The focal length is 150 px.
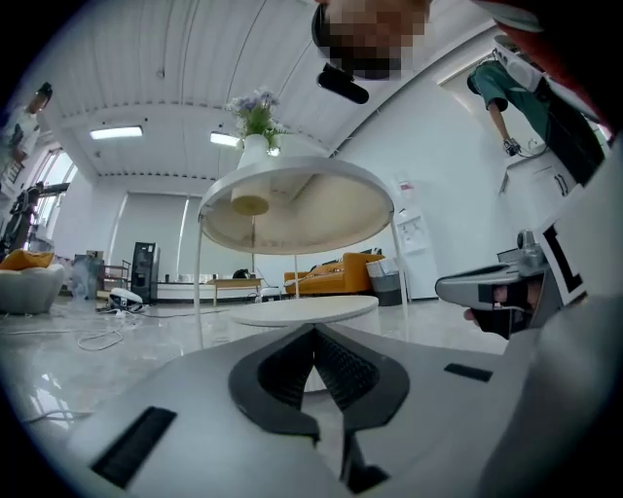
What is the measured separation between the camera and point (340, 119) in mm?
1940

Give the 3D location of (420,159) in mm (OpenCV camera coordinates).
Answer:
(1216, -1016, 1274)

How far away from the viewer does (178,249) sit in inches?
95.63

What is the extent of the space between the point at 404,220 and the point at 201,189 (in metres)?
3.872

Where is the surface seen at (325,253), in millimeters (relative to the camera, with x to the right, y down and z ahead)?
(256, 74, 2652)

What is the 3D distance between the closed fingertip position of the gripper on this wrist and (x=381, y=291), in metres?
1.335

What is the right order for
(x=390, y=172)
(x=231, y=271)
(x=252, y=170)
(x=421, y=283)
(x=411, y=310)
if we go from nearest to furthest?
1. (x=252, y=170)
2. (x=411, y=310)
3. (x=421, y=283)
4. (x=390, y=172)
5. (x=231, y=271)

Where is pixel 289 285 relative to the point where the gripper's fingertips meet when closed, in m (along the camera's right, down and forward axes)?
(-0.368, 0.542, 2.250)

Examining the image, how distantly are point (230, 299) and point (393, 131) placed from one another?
12.948 feet

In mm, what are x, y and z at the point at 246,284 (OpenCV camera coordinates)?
(-1090, 594, 2327)

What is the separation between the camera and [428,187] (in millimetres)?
1229

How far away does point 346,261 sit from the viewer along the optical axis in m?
1.391

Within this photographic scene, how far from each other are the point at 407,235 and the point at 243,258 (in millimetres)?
3111

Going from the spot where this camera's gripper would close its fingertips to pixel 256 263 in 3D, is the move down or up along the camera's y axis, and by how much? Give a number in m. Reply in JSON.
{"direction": "down", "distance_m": 0.255}

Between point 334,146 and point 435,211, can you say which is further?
point 334,146

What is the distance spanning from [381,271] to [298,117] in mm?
2533

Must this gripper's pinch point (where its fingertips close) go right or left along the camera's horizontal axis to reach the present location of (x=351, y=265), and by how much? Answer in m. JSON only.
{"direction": "right", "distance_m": 0.383}

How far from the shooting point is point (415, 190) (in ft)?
4.118

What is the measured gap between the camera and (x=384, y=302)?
1.206 meters

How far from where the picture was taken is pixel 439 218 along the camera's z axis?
1152 mm

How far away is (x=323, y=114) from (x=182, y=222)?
3.428 meters

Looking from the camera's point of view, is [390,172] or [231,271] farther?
[231,271]

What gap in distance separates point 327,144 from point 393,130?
4.214 ft

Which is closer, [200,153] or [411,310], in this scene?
[411,310]

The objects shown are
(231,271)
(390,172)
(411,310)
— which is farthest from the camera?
(231,271)

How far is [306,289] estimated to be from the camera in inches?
80.41

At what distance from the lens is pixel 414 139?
1297 mm
